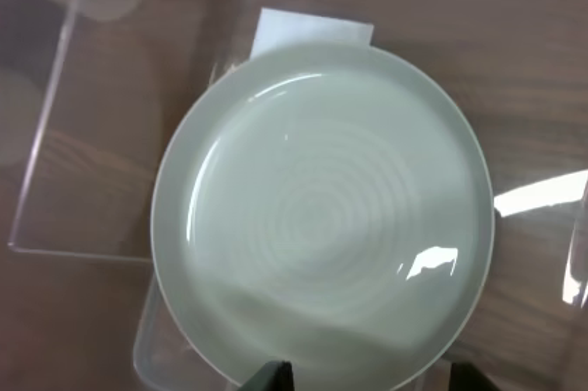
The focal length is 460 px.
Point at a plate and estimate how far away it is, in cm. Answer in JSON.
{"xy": [324, 203], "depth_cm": 24.8}
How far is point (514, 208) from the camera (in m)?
0.234
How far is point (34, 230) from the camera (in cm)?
31.5
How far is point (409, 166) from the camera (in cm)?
23.3
